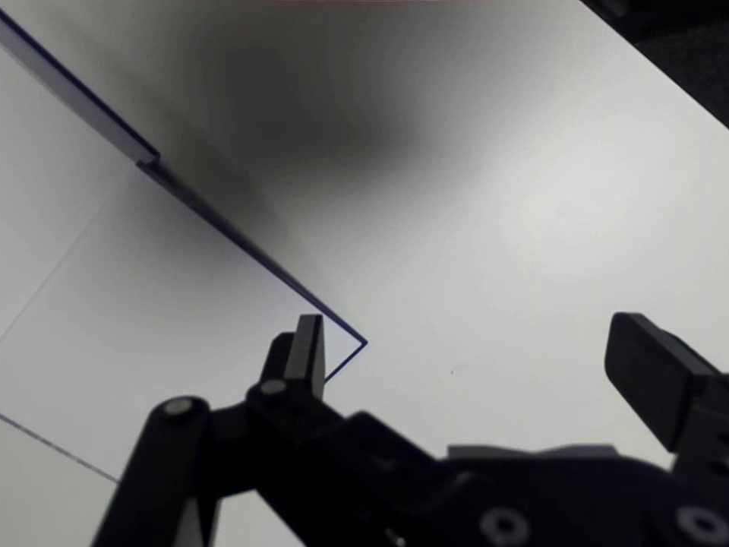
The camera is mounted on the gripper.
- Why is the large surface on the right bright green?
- It isn't green; it's white.
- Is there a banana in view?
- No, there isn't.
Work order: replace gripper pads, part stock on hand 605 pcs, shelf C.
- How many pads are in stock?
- 605 pcs
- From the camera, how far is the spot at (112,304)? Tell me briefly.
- Estimated at 39.6cm.
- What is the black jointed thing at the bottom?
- It is a robot gripper with its fingers apart.
